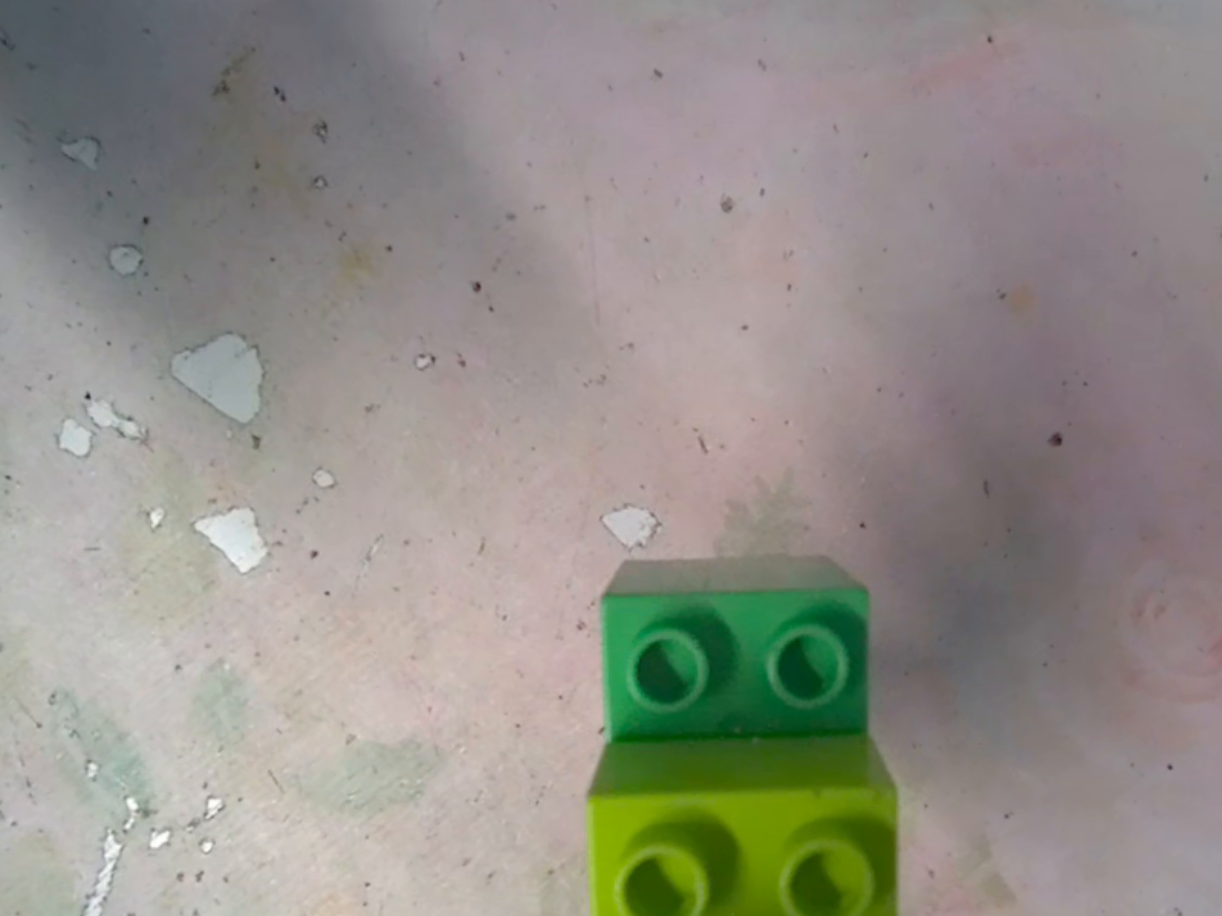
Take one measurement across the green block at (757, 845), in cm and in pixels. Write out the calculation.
Actual span ≈ 2.9 cm
Endpoints: (591, 849), (895, 843)
Apparent span = √((895 − 591)² + (849 − 843)²) = 304 px
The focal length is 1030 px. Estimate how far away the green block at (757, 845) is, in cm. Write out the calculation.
Distance = focal length × actual span / apparent span = 1030 × 2.9 / 304 = 9.8 cm
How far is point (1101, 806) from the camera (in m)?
0.273
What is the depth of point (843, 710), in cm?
11.3
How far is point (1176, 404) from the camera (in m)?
0.259
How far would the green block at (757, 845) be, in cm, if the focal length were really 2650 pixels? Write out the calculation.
Distance = focal length × actual span / apparent span = 2650 × 2.9 / 304 = 25.3 cm
